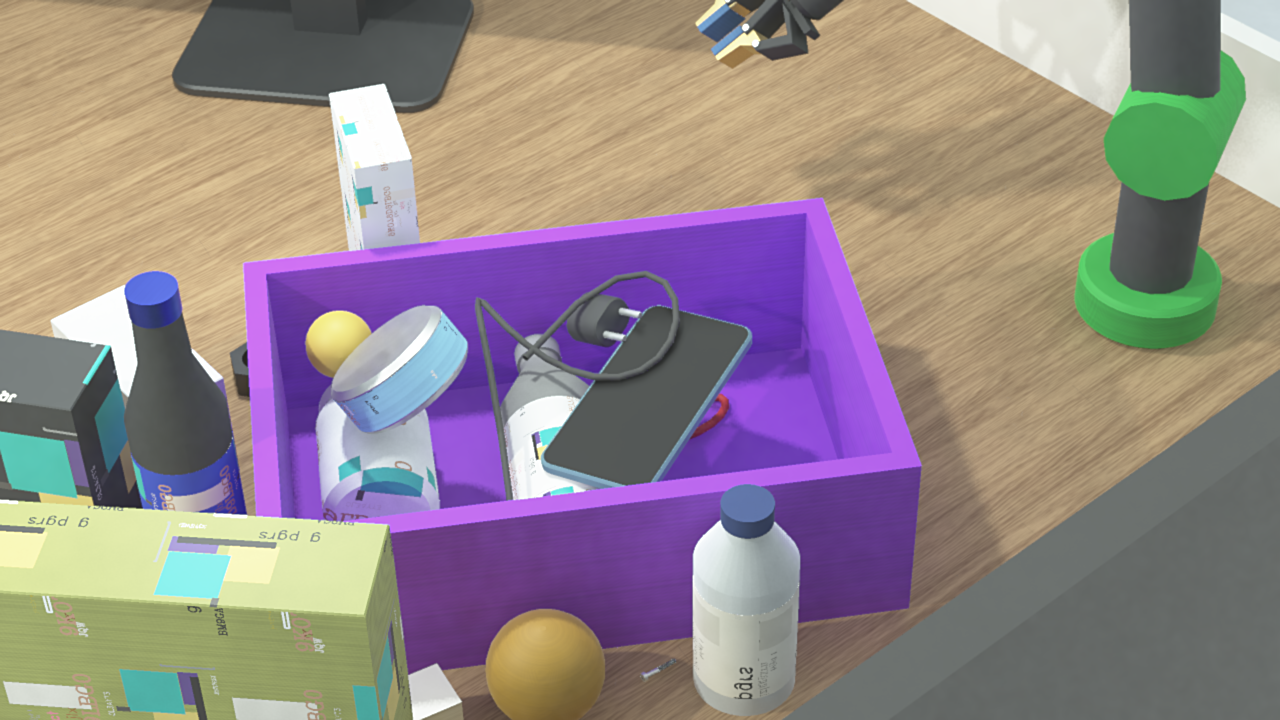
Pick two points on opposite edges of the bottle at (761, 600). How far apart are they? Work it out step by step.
Physical size ≈ 5.9 cm
Opposite edges: (693, 600), (798, 600)
Apparent size = 798 − 693 = 105 px
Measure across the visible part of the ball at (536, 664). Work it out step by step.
Physical size ≈ 6.7 cm
Opposite edges: (486, 664), (604, 664)
Apparent size = 604 − 486 = 118 px
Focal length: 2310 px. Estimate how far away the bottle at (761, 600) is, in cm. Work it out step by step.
Depth = focal length × physical size / apparent size = 2310 × 5.9 / 105 = 129.8 cm
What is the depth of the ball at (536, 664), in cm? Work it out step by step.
Depth = focal length × physical size / apparent size = 2310 × 6.7 / 118 = 131.2 cm
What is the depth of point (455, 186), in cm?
173.8
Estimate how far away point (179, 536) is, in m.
1.08
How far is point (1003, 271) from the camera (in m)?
1.65
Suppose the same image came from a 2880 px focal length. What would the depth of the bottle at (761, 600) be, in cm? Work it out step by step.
Depth = focal length × physical size / apparent size = 2880 × 5.9 / 105 = 161.8 cm
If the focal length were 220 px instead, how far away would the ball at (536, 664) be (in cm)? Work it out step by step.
Depth = focal length × physical size / apparent size = 220 × 6.7 / 118 = 12.5 cm
